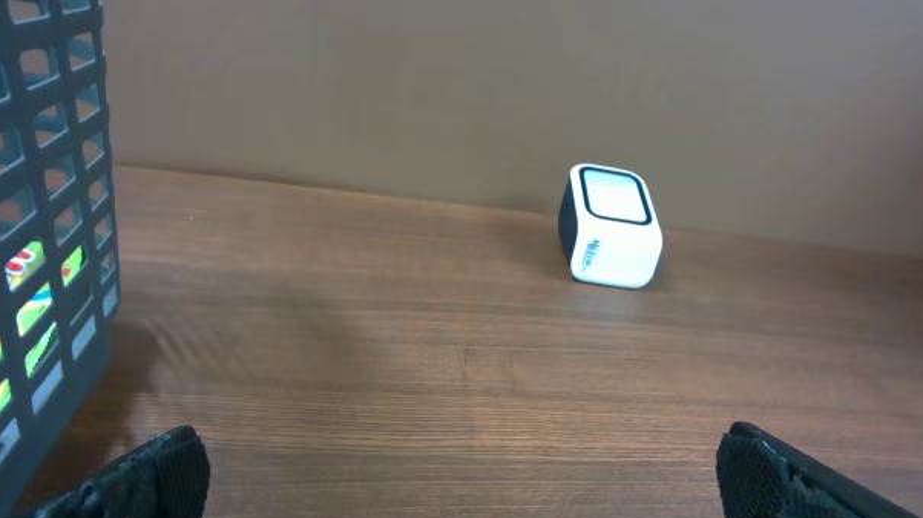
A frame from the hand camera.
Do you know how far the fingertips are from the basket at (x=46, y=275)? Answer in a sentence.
The gap from the gripper tips to the basket at (x=46, y=275) is around 23.7 centimeters.
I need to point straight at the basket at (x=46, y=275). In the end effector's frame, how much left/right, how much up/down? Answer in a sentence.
The in-plane displacement from the gripper axis to the basket at (x=46, y=275) amounts to 19.4 centimeters to the left and 2.8 centimeters down.
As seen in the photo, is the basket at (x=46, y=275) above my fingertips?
Yes.
